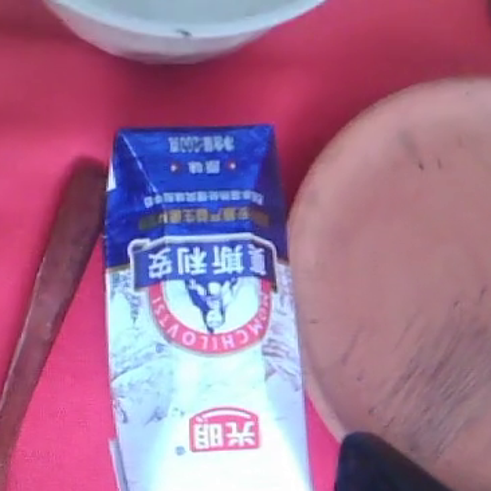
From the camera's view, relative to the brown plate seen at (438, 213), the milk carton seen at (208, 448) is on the left.
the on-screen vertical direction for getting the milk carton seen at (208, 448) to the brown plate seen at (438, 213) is up
